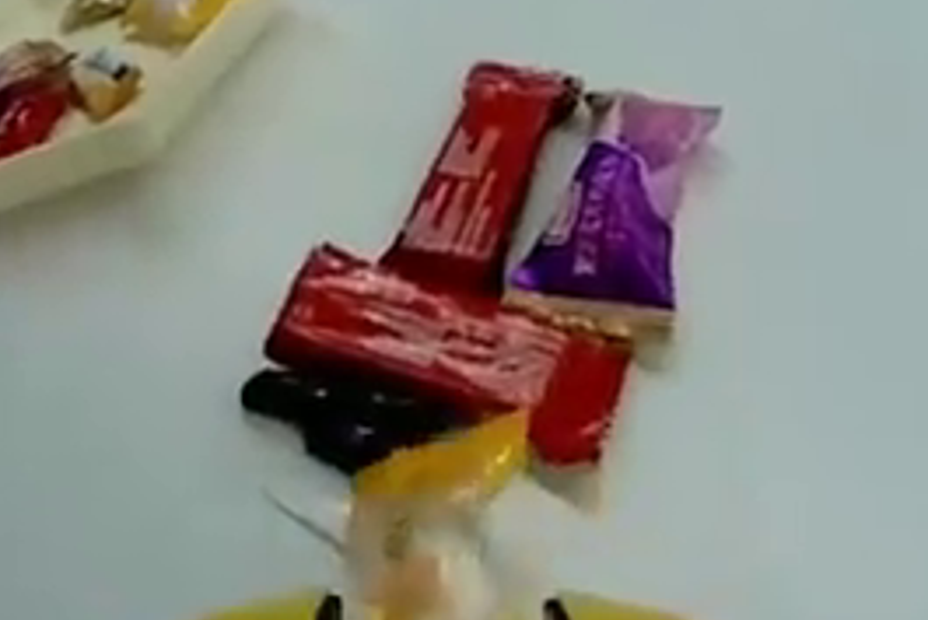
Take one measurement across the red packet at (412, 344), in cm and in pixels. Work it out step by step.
True size ~ 8.2 cm
Edge pixels: (290, 302), (614, 414)
Apparent size = sqrt((614 - 290)**2 + (414 - 302)**2) = 343 px
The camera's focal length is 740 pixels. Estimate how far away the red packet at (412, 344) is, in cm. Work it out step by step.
Distance = focal length * true size / apparent size = 740 * 8.2 / 343 = 17.7 cm
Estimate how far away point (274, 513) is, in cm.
16.2
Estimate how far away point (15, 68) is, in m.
0.27
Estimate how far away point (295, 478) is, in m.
0.17
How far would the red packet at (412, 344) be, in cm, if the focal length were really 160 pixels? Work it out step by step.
Distance = focal length * true size / apparent size = 160 * 8.2 / 343 = 3.8 cm
